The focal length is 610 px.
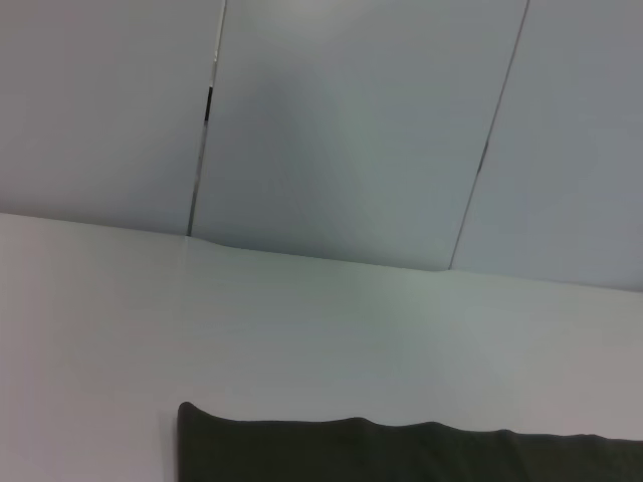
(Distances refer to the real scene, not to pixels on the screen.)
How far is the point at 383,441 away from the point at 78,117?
52.2 cm

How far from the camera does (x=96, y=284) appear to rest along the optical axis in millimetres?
621

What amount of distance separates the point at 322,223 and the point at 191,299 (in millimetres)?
276

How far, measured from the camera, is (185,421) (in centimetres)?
43.2

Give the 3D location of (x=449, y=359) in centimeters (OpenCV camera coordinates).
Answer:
(13.7, 11.7, 62.5)

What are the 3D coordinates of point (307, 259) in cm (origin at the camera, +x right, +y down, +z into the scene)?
(-1.0, 2.0, 83.3)

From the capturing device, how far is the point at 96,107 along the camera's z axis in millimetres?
734

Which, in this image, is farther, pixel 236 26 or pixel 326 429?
pixel 236 26

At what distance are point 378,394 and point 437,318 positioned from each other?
222 millimetres

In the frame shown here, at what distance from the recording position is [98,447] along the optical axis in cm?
39.4

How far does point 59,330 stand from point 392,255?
0.503m

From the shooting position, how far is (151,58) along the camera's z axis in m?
0.727

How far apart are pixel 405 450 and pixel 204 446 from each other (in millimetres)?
149

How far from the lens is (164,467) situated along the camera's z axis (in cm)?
38.8

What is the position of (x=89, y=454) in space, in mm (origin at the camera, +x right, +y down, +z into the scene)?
(-141, 131, 386)

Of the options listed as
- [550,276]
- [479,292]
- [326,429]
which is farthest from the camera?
[550,276]

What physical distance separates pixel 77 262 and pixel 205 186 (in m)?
0.201

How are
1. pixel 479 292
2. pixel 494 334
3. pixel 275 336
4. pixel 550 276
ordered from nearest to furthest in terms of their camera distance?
pixel 275 336 < pixel 494 334 < pixel 479 292 < pixel 550 276

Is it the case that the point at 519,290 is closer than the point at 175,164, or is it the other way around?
the point at 175,164

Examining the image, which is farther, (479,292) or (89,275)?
(479,292)

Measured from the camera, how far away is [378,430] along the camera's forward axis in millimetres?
475

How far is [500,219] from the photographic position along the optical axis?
0.923 meters

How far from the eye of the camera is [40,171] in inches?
29.29
